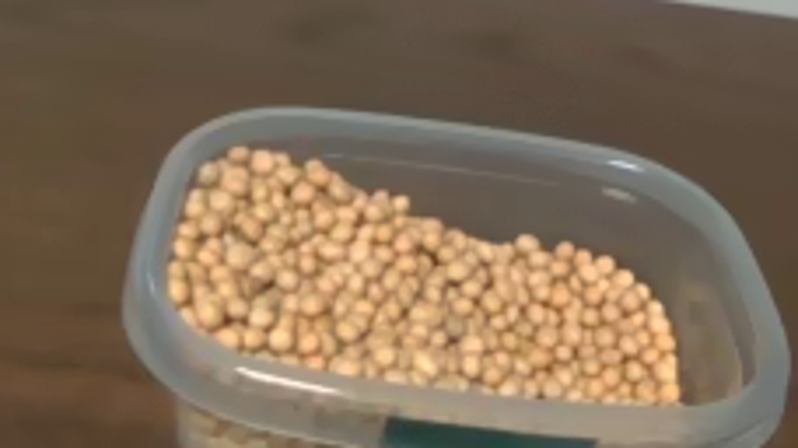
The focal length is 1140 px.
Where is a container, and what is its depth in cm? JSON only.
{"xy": [288, 428], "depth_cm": 24.0}
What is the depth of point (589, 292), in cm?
30.7
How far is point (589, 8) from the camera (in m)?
0.601
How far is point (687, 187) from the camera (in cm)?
32.2
